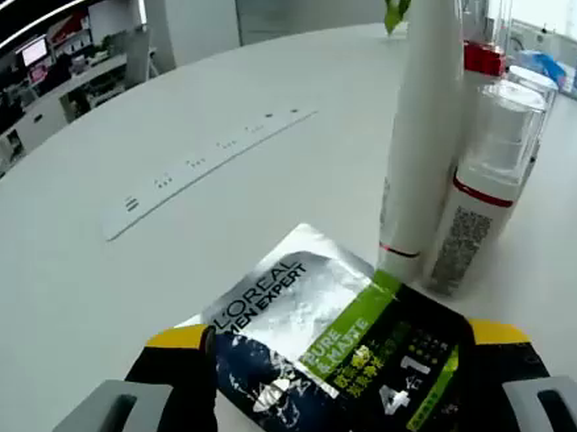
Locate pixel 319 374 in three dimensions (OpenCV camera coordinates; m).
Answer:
(0.012, 0.080, 0.124)

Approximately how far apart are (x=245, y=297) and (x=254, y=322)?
2.1 centimetres

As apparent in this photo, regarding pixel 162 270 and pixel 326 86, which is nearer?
pixel 162 270

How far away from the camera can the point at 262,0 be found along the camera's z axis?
2329mm

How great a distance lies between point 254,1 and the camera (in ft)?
7.83

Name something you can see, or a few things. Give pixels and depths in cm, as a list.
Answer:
- flat sachet (344, 364): 12.6 cm
- counter (108, 303): 18.1 cm

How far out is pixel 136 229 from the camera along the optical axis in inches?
9.30

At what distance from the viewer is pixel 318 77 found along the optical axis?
0.47 m

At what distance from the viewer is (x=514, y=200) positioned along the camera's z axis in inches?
3.25

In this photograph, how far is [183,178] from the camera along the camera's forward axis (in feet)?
0.93

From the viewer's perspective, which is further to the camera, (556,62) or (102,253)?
(556,62)

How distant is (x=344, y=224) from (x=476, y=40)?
156 millimetres

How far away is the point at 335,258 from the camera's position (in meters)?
0.18

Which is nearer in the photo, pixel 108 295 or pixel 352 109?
pixel 108 295

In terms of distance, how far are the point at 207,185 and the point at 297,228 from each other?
0.367ft

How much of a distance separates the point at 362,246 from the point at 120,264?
0.660 feet

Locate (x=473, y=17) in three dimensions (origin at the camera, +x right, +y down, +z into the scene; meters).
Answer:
(0.078, -0.089, 0.080)

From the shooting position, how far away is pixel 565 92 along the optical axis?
388 millimetres
